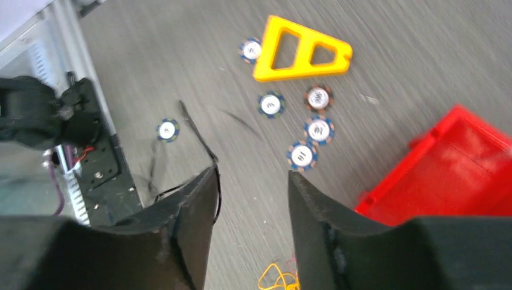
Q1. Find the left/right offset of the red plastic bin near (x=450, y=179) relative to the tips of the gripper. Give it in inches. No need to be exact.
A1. right 9 inches

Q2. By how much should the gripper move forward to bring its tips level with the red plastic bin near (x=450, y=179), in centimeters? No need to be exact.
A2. around 8 centimeters

